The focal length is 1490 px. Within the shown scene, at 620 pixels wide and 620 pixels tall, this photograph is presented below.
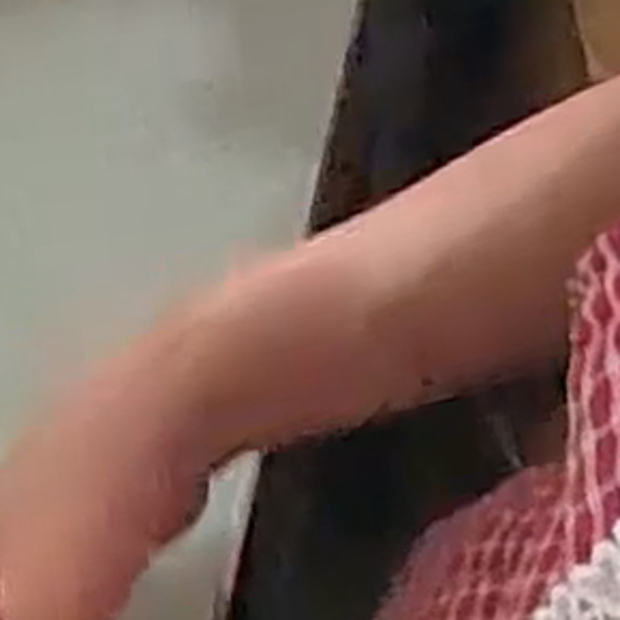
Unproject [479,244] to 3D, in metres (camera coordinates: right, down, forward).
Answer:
(0.050, -0.019, 0.449)

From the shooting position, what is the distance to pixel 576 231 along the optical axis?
45.2 cm

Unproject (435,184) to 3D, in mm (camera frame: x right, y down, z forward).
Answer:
(38, -38, 467)

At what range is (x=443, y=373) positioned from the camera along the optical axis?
1.495 feet

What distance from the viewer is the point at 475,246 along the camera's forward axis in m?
0.449

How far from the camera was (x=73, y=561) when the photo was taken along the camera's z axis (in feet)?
1.358

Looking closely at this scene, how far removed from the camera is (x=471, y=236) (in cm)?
44.9

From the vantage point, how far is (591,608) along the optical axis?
241mm

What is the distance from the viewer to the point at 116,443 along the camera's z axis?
1.360 ft

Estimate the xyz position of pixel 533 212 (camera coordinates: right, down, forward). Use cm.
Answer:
(6.5, -2.9, 45.3)

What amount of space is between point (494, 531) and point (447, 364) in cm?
5.2

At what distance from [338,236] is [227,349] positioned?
5.6 centimetres

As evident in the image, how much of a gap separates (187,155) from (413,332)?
313 millimetres

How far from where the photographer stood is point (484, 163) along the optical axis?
469mm

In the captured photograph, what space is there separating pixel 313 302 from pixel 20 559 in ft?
0.366

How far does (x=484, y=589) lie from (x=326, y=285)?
9.9 cm

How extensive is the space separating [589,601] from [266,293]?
0.673 feet

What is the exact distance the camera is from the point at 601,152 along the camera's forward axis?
45.9cm
